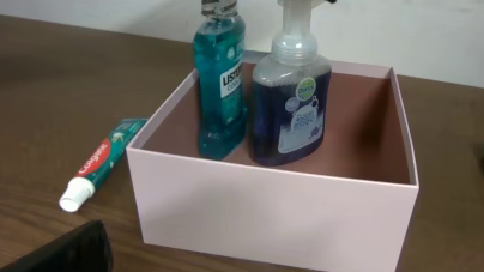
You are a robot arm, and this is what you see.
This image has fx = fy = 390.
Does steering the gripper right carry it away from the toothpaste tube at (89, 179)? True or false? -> true
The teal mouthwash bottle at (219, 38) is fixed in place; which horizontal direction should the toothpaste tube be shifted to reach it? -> right
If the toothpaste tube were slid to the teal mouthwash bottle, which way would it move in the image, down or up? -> up
